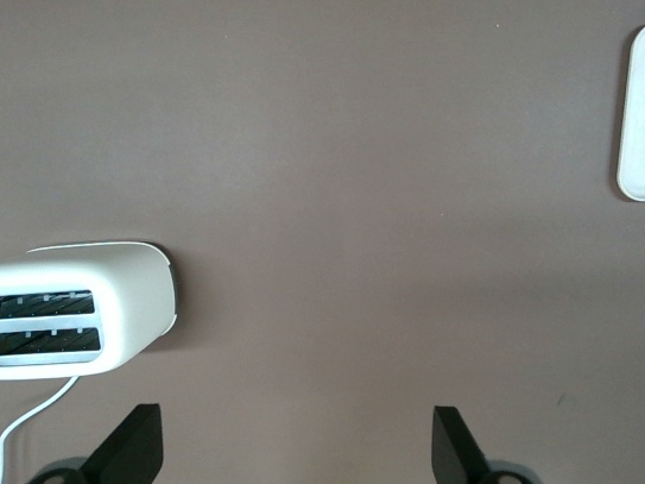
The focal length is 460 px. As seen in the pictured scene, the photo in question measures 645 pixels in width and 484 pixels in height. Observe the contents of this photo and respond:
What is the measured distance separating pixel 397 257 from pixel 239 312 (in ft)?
0.765

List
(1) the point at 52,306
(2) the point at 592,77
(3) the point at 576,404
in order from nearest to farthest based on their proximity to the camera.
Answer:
1. (1) the point at 52,306
2. (2) the point at 592,77
3. (3) the point at 576,404

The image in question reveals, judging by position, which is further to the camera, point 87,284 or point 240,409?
point 240,409

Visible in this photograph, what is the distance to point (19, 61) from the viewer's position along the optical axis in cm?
61.6

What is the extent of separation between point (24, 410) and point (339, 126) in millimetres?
624

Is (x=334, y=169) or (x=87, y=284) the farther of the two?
(x=334, y=169)

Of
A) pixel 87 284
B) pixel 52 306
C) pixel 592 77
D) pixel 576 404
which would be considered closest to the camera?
pixel 87 284

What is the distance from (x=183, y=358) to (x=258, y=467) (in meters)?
0.201

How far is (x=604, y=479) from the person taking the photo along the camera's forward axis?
25.77 inches

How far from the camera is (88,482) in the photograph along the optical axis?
4.47 inches

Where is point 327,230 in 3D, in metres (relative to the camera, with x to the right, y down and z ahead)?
(0.006, -0.016, 0.626)

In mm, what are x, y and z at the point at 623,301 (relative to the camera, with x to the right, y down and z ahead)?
(412, 81, 621)

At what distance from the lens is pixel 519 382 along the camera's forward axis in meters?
0.642

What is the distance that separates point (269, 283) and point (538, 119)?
41.7cm

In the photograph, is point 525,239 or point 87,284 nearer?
point 87,284

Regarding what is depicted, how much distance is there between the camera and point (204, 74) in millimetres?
608

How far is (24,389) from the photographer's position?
2.213 ft

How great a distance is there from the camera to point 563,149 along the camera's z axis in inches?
23.60

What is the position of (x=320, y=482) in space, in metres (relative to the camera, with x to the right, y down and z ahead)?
(-0.004, 0.360, 0.675)

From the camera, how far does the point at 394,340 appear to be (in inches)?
25.27

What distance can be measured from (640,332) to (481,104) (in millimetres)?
385

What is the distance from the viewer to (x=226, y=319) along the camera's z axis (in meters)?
0.649

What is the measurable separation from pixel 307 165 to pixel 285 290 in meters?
0.173
